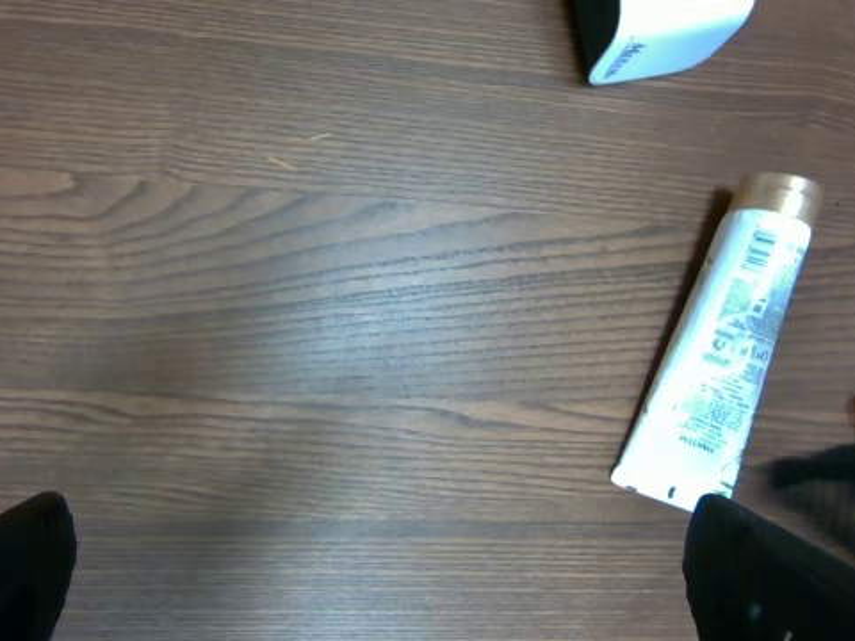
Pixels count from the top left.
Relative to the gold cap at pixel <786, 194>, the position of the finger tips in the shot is lower.
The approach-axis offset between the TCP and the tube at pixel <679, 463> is 210 mm.
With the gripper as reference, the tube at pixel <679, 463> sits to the right.
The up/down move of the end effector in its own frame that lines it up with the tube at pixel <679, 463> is 162 mm down.
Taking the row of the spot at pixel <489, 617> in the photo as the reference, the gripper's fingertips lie above it.
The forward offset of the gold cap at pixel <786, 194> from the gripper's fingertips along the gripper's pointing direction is 278 mm.
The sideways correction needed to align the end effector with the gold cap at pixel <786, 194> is 253 mm right.
